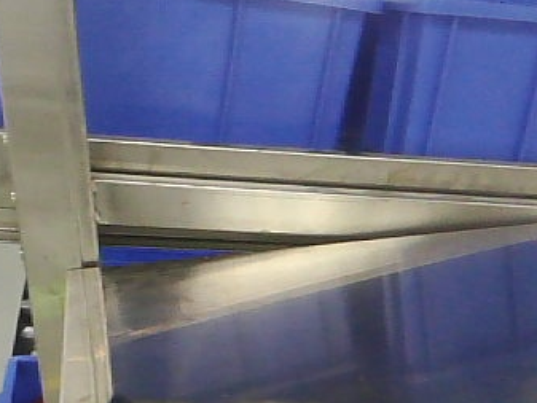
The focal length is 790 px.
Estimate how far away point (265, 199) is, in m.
0.677
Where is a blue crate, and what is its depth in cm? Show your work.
Position in the image: (474, 78)
Edge pixels: (515, 160), (530, 8)
Apparent size = sqrt((530 - 515)^2 + (160 - 8)^2) = 153 px
True size: about 14.0 cm
Distance from the camera = focal length * true size / apparent size = 790 * 14.0 / 153 = 72.3 cm
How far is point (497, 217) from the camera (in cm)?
71.8
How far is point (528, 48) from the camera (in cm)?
73.4
